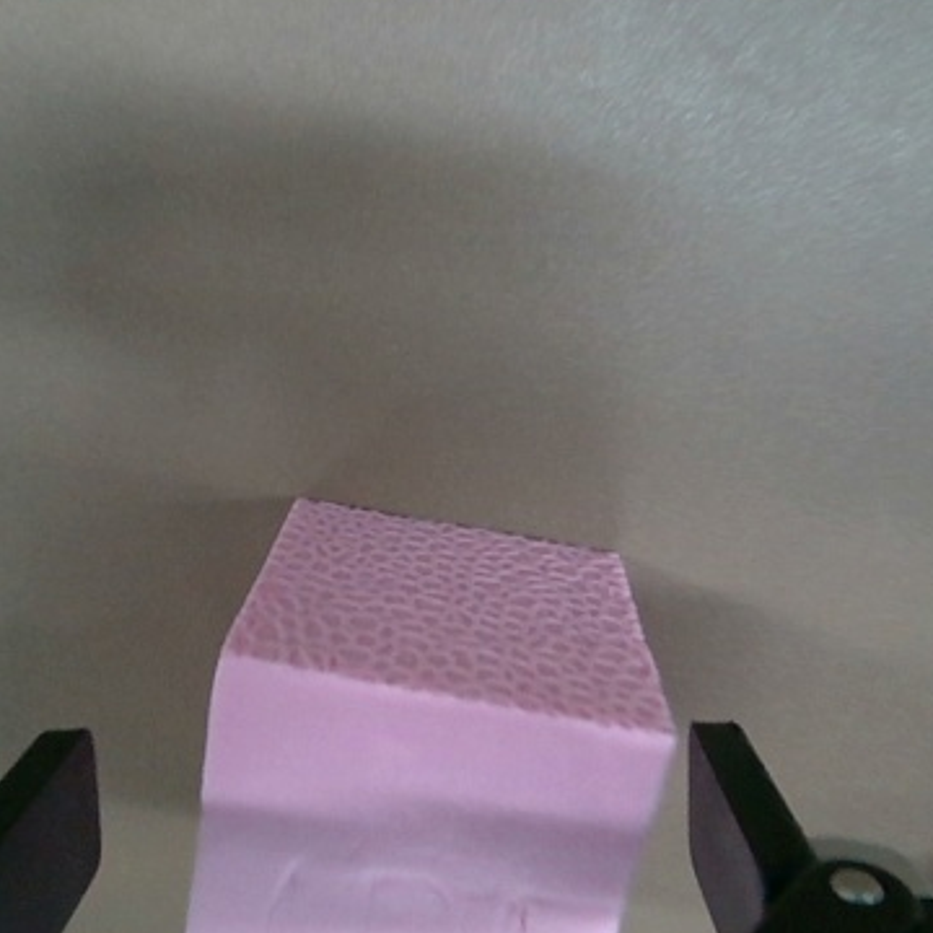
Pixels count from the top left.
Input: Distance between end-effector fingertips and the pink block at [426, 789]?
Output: about 4.0 cm
